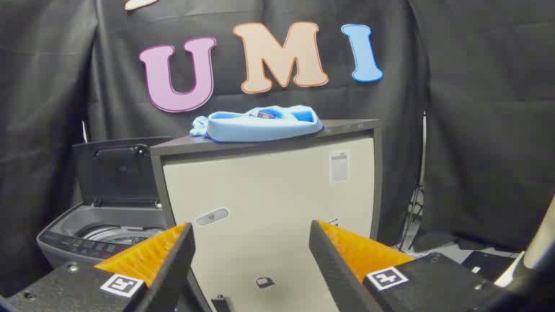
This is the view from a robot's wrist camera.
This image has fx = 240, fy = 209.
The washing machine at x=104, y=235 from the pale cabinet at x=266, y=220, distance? ~0.538 metres
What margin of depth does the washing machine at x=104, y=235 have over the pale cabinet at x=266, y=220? ~0.154 metres
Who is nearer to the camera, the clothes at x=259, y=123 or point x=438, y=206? the clothes at x=259, y=123
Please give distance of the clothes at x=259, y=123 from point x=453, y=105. ~1.133 metres
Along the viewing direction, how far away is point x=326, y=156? ~0.377 metres
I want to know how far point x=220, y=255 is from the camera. ~0.373 metres
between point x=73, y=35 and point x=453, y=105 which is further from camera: point x=453, y=105
